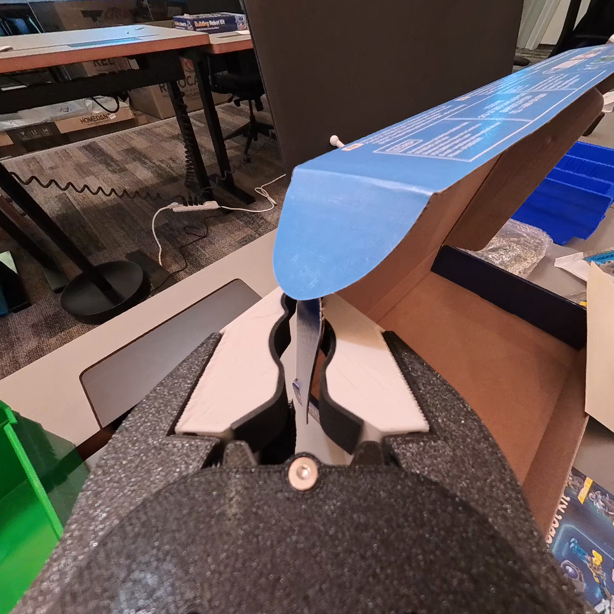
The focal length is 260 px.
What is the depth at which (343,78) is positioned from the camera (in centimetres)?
28.9

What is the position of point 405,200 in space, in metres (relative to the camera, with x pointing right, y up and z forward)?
(0.026, 0.029, 0.069)

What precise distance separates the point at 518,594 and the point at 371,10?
1.431 ft

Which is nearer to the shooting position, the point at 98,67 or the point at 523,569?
the point at 523,569

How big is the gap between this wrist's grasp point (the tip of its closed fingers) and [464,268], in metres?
0.348

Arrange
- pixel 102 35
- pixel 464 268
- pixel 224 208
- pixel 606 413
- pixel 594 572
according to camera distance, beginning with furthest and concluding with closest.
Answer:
pixel 224 208 → pixel 102 35 → pixel 464 268 → pixel 606 413 → pixel 594 572

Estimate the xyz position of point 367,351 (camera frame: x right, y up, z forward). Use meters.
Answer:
(0.021, -0.015, 0.087)

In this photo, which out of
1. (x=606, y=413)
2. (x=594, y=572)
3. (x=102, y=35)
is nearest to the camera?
(x=594, y=572)

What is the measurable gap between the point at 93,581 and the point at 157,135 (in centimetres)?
363.3

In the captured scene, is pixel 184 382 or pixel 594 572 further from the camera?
pixel 594 572

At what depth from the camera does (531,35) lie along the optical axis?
4693mm

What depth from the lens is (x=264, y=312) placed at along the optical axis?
105 mm

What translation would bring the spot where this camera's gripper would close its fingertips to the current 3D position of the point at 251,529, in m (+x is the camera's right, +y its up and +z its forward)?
(-0.010, -0.053, -0.108)

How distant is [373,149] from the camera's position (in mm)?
96

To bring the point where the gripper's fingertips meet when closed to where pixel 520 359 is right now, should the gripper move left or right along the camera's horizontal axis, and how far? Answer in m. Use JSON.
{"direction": "right", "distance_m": 0.282}

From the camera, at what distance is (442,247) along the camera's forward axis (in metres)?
0.403

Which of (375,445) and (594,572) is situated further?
(594,572)

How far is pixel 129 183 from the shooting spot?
6.838 feet

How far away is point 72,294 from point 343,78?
60.49 inches

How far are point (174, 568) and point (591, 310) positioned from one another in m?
0.394

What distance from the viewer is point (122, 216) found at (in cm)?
178.8

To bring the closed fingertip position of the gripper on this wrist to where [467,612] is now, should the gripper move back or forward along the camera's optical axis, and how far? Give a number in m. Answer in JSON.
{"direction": "back", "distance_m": 0.116}

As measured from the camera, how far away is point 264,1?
0.755 ft

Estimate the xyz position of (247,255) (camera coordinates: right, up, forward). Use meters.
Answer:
(-0.112, 0.096, 0.484)

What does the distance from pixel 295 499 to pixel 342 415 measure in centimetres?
2.5

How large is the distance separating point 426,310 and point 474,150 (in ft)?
1.123

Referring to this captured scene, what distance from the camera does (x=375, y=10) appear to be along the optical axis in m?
0.279
